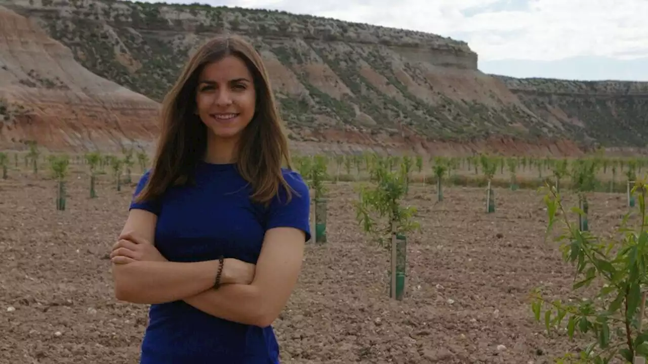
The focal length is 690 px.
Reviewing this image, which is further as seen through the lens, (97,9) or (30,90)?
(97,9)

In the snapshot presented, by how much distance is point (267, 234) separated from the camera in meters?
2.21

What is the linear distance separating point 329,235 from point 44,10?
6489 cm

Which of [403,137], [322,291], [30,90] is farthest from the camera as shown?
[403,137]

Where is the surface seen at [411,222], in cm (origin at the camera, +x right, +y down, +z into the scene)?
(117, 54, 920)

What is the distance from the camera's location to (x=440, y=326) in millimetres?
6531

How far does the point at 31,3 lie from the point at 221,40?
74.3 metres

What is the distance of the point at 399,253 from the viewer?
8.08 m

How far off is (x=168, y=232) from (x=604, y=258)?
1669 mm

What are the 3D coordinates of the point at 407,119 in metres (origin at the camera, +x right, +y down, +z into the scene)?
(9.22, -6.98, 76.50)

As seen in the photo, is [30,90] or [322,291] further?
[30,90]

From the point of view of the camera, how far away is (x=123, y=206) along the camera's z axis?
18.3 meters

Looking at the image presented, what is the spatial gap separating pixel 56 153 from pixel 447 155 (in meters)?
37.4

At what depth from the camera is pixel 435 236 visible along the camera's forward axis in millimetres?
13312

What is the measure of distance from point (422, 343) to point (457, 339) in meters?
0.35

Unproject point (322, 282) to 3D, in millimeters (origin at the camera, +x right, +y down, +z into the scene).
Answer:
(-16, 1261, 8625)

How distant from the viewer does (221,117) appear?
91.7 inches

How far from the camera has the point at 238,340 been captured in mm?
2180

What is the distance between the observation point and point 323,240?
12.2 m

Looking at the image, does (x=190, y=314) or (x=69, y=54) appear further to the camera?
(x=69, y=54)

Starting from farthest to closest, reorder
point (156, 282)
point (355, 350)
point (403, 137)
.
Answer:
point (403, 137)
point (355, 350)
point (156, 282)

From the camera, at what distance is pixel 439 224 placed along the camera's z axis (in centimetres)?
1554

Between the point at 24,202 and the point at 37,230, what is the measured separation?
19.6ft
